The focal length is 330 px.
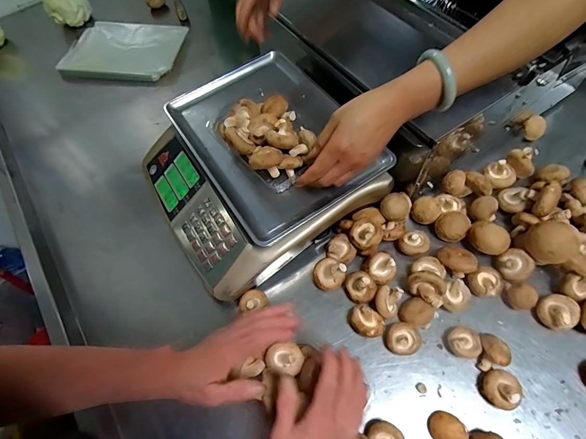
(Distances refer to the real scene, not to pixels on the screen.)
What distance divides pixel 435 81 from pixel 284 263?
0.318m

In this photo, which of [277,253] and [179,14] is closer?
[277,253]

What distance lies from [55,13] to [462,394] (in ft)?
4.793

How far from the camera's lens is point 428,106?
40.3 cm

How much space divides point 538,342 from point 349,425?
31.4 cm

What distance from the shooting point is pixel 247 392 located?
1.200ft

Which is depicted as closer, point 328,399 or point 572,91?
point 328,399

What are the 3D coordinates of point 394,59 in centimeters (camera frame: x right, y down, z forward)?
(17.7, -27.9, 57.8)

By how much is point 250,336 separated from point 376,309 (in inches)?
7.71

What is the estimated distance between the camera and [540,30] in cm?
36.2

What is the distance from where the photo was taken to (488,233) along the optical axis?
517 millimetres

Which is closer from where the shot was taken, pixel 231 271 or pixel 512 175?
pixel 231 271

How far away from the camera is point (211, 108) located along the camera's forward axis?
0.606 m

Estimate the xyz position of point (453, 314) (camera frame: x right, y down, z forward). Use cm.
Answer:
(23.6, 14.1, 48.9)

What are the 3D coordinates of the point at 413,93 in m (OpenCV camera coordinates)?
(0.141, -0.146, 0.386)

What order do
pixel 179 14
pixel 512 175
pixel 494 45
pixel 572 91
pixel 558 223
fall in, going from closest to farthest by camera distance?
1. pixel 494 45
2. pixel 558 223
3. pixel 512 175
4. pixel 572 91
5. pixel 179 14

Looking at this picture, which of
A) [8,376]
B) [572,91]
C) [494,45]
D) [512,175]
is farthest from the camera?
[572,91]

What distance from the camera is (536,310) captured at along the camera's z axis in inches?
18.99

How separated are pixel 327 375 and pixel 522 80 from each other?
495 mm

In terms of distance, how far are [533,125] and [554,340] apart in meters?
0.397

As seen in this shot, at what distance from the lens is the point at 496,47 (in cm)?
37.1

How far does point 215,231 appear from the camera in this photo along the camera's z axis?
536 millimetres

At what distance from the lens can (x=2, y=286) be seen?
1099 mm
